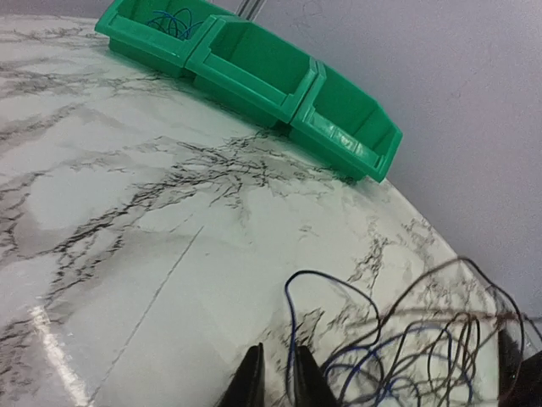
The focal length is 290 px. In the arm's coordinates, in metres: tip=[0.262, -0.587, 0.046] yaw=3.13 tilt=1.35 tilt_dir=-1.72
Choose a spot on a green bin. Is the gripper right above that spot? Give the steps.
Green bin: at (362, 150)
Where the gripper would land: (242, 378)
Gap right in the picture ~ 0.098 m
Gap up in the picture ~ 0.228 m
Picture right, in the arm's axes = (cos(yaw), sin(yaw)) = (cos(3.13), sin(3.13)) = (-1.000, 0.012)
Picture up, in the arm's axes = (-sin(yaw), cos(yaw)) = (-0.012, -1.000)
Move = gap right * picture right + gap up * picture up = 0.098 * (-1.000, 0.012) + 0.228 * (-0.012, -1.000) = (-0.101, -0.227) m
Goal = tip + move = (0.262, -0.587) + (-0.101, -0.227) = (0.161, -0.814) m
Distance to move = sqrt((-0.101)**2 + (-0.227)**2) = 0.248 m
Lined up (within 0.02 m)? 0.248 >= 0.02, so no
